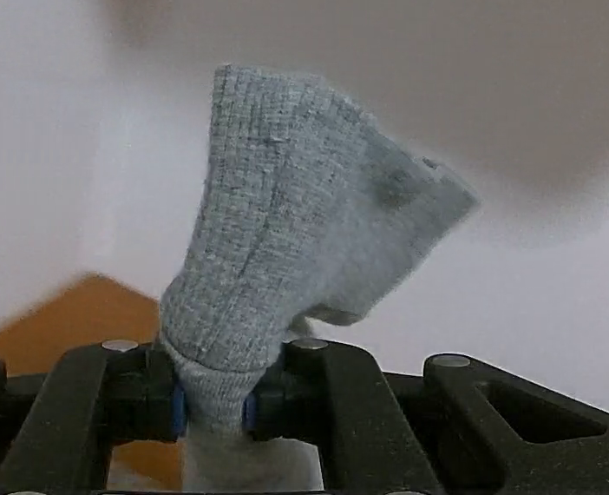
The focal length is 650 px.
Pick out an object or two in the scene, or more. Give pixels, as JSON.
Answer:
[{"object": "grey knit garment", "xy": [288, 227]}, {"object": "orange tabletop", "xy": [62, 331]}]

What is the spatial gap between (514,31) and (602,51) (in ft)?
0.22

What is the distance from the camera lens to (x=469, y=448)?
8.0cm

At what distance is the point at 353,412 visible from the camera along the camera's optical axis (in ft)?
0.28

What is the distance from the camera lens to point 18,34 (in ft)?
1.05

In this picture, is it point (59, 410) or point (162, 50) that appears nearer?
point (59, 410)

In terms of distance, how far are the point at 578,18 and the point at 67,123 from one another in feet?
1.17

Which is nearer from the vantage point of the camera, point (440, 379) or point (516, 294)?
point (440, 379)

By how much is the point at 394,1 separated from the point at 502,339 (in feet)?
0.89

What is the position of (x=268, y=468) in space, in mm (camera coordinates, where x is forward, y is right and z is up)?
(130, -6, -47)

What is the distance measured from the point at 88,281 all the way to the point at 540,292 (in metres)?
0.36

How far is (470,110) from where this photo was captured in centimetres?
43.6

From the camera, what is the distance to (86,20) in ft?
1.23

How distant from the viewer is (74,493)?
62mm

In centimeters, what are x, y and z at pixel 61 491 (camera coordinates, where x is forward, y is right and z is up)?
(6.3, -2.5, -2.7)

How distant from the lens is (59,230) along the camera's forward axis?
0.44 metres

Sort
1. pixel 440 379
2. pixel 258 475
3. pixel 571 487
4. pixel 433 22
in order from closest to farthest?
pixel 571 487 < pixel 440 379 < pixel 258 475 < pixel 433 22

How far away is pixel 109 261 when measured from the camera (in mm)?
526
